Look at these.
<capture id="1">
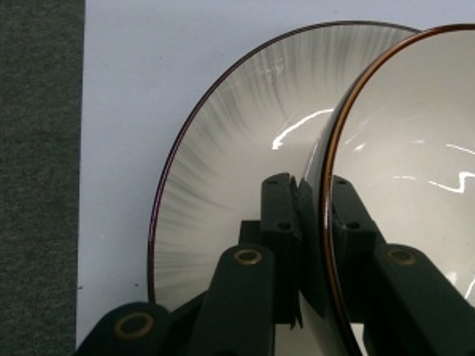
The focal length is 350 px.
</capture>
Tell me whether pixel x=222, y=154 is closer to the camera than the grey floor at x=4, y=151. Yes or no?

Yes.

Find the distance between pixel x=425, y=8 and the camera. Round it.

7 in.

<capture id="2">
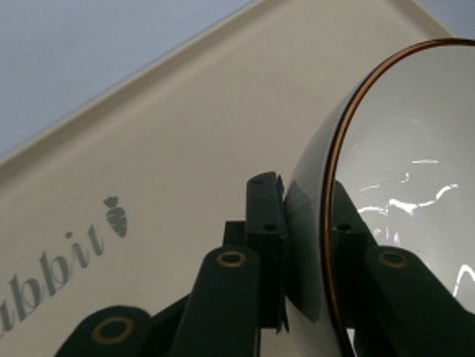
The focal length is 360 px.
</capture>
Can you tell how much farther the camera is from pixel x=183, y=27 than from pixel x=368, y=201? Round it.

4 in.

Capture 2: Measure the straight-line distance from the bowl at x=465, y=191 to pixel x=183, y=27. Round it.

7 in.

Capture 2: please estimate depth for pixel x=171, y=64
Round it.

8 in.

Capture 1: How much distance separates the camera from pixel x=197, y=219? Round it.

5 in.

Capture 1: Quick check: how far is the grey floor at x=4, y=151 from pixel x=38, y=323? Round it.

15 in.

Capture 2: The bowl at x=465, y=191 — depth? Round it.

4 in.

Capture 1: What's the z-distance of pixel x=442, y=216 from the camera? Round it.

5 in.

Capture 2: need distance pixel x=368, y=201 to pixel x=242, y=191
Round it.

3 in.

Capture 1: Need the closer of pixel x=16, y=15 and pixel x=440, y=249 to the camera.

Pixel x=440, y=249.

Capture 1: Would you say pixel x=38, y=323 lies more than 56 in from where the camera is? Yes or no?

No.

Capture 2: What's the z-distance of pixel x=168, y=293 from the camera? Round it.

6 in.

